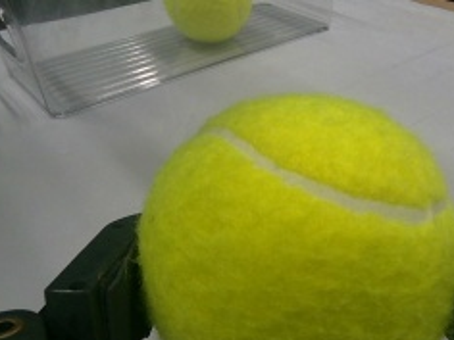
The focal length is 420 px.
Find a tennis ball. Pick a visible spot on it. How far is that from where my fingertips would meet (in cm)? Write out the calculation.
Where the fingertips would meet: at (289, 262), depth ≈ 11.2 cm
Tennis ball: at (214, 24), depth ≈ 30.5 cm
Ahead = object depth − fingertip depth = 30.5 − 11.2 = 19.3 cm
Right of the fingertips ≈ -4.0 cm
Down from the fingertips ≈ -16.1 cm
Total distance = √(ahead² + right² + down²) = √(19.3² + (-4.0)² + (-16.1)²) = 25.4 cm
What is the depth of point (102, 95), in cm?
27.0
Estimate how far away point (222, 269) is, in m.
0.068
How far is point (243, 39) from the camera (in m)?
0.339
